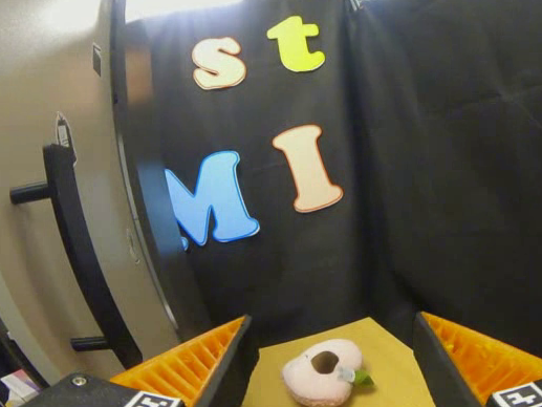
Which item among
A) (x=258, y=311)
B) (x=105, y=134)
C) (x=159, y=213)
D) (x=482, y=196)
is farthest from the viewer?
(x=258, y=311)

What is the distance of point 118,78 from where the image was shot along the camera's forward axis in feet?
1.389

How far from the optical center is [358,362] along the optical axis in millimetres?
597

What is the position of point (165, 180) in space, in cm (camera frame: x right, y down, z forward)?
(-23.9, -5.2, 72.2)

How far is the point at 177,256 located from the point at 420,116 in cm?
73.6

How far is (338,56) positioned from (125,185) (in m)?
0.948

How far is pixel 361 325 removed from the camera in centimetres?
85.1

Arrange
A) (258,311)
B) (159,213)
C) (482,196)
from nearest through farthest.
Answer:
(159,213) → (482,196) → (258,311)

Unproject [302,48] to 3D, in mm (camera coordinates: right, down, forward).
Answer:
(95, -621, 1069)

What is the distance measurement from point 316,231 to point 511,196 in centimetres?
55.6

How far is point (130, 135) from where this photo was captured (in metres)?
0.437

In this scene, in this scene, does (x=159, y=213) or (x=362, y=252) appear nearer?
(x=159, y=213)

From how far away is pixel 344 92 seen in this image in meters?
1.048

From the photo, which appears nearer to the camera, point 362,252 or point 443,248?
point 443,248

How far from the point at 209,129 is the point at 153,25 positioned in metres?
0.562

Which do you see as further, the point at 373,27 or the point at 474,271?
the point at 373,27

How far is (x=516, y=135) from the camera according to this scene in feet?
1.843

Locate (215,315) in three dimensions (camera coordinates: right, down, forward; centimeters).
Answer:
(-17.0, 36.6, 91.3)

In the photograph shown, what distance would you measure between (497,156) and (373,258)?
0.523m

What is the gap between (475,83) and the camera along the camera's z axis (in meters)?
0.636

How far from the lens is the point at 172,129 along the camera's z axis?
983 millimetres

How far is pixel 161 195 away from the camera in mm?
627

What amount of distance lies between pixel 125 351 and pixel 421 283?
3.079 feet
